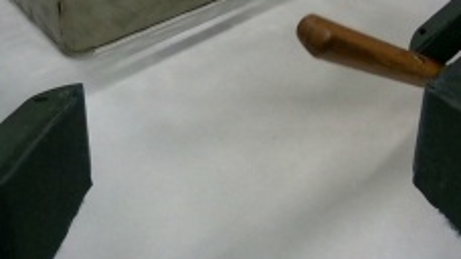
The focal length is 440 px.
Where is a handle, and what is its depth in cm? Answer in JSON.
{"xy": [366, 49], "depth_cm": 13.7}
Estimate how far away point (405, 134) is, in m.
0.23
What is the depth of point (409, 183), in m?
0.20
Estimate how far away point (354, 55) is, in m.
0.13
